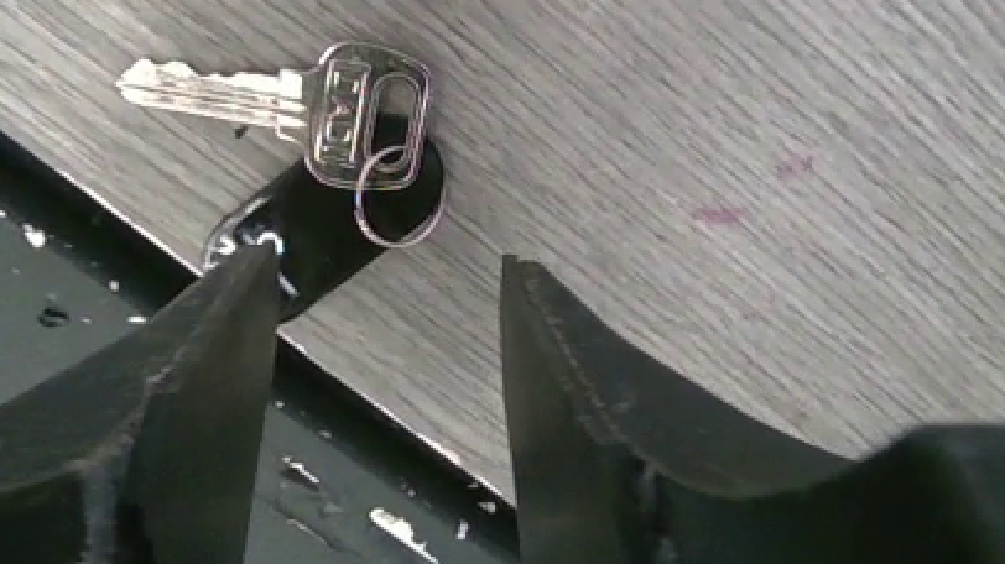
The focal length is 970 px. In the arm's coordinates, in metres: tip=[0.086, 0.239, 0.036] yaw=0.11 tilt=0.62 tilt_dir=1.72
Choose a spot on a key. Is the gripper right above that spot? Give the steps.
Key: pixel (325, 110)
Where the gripper would land: (390, 239)
Error right in the image ≈ -0.012 m
Error up in the image ≈ 0.022 m
Image right, in the arm's axes = (cos(yaw), sin(yaw)) = (cos(0.11), sin(0.11)) = (0.994, 0.110)
Image up, in the arm's axes = (-sin(yaw), cos(yaw)) = (-0.110, 0.994)
Move = error right × image right + error up × image up = -0.012 × (0.994, 0.110) + 0.022 × (-0.110, 0.994) = (-0.014, 0.021) m
Goal = tip + move = (0.086, 0.239) + (-0.014, 0.021) = (0.072, 0.260) m
Distance to move = √((-0.014)² + 0.021²) = 0.025 m
Lined up (within 0.02 m)? 0.025 ≥ 0.02, so no
